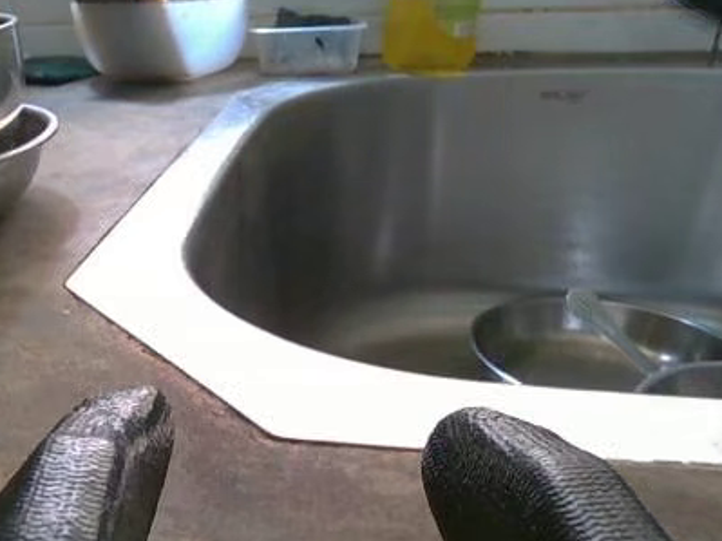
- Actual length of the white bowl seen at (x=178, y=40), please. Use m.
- 0.120 meters.
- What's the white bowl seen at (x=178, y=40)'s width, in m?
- 0.052 meters.
